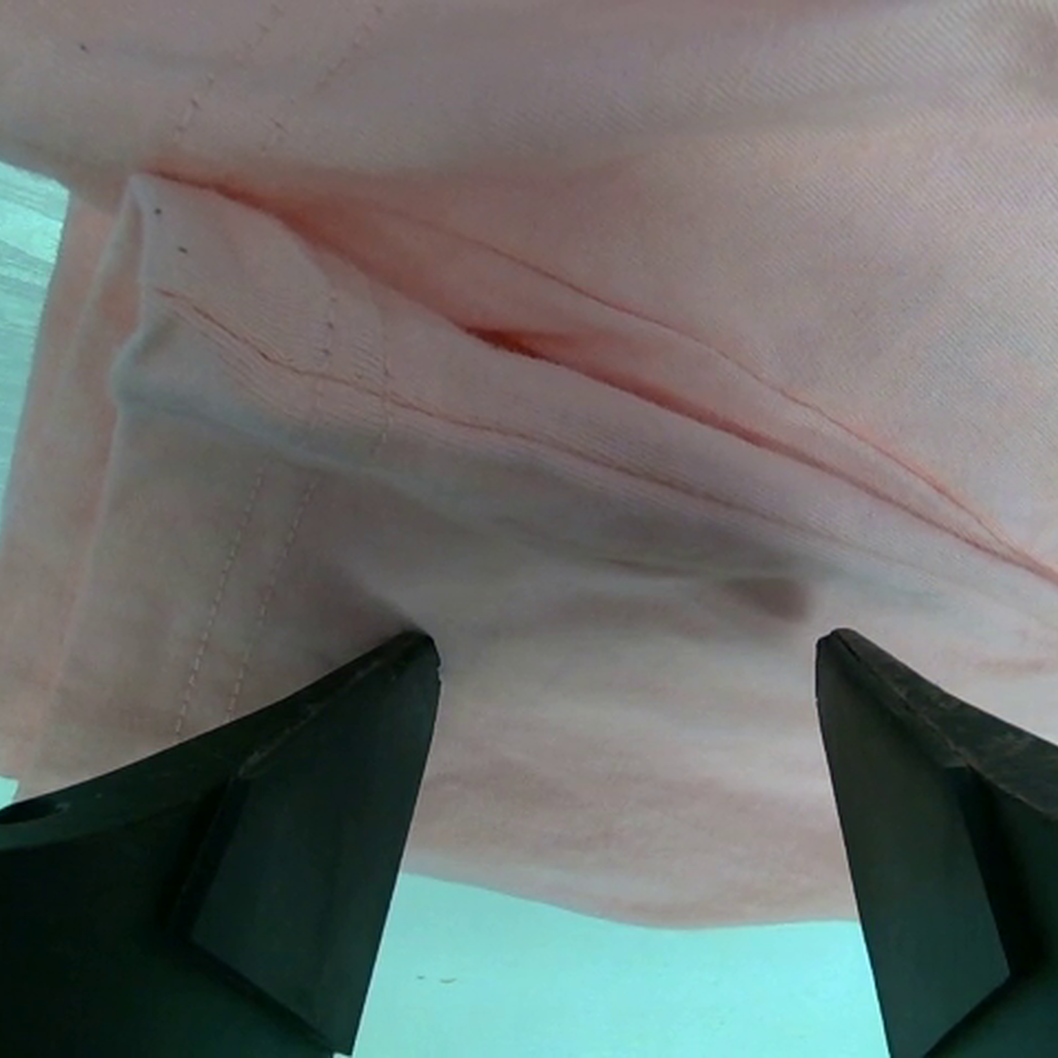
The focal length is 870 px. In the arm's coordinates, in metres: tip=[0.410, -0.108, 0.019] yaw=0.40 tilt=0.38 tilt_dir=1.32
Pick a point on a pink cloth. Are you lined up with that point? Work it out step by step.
Pink cloth: pixel (624, 347)
Going straight down, the gripper lands at: (613, 621)
Gap right in the picture ≈ 0.003 m
Gap up in the picture ≈ 0.051 m
Picture right, in the arm's axes = (cos(yaw), sin(yaw)) = (cos(0.40), sin(0.40)) = (0.921, 0.389)
Picture up, in the arm's axes = (-sin(yaw), cos(yaw)) = (-0.389, 0.921)
Move = gap right × picture right + gap up × picture up = 0.003 × (0.921, 0.389) + 0.051 × (-0.389, 0.921) = (-0.017, 0.048) m
New position = tip + move = (0.410, -0.108) + (-0.017, 0.048) = (0.393, -0.060) m
Distance to move = √((-0.017)² + 0.048²) = 0.051 m
Lined up (within 0.02 m)? 0.051 ≥ 0.02, so no
